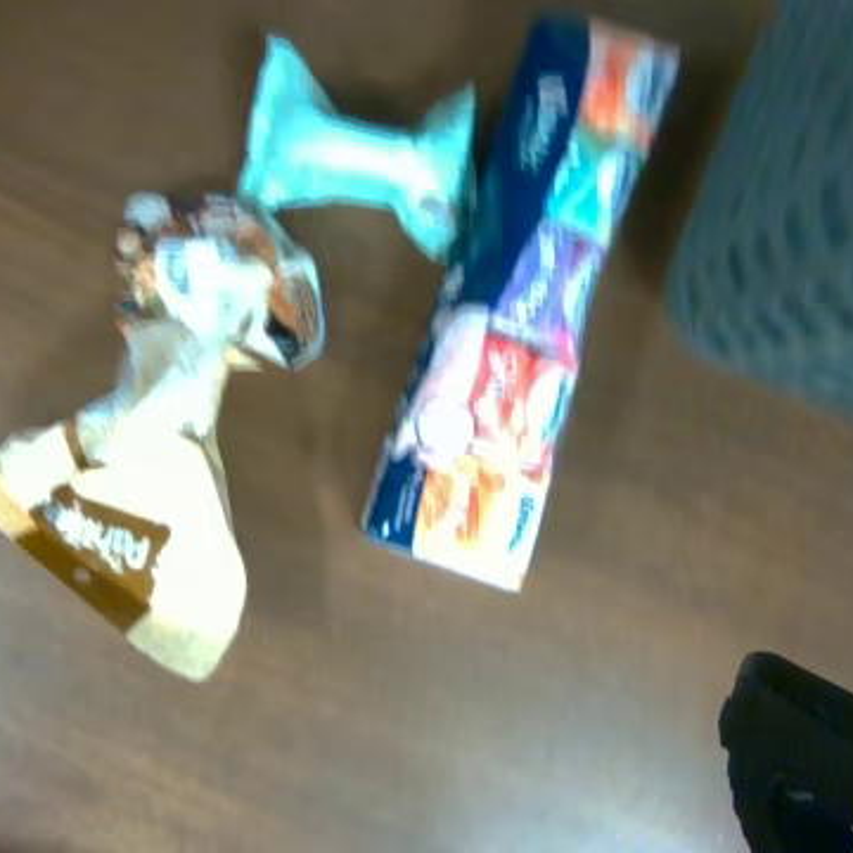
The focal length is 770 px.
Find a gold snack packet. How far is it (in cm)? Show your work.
Position in the image: (100, 486)
Edges: (71, 588), (295, 248)
Size in the image = √((295 - 71)² + (588 - 248)²) = 407 px
Physical size ≈ 18.9 cm
Depth = focal length · physical size / size in the image = 770 · 18.9 / 407 = 35.8 cm
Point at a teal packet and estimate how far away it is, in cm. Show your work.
Position in the image: (328, 157)
Edges: (249, 120), (469, 177)
Size in the image = √((469 - 249)² + (177 - 120)²) = 227 px
Physical size ≈ 11.1 cm
Depth = focal length · physical size / size in the image = 770 · 11.1 / 227 = 37.7 cm
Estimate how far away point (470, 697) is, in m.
0.394
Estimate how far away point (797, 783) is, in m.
0.082
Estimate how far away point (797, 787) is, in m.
0.082
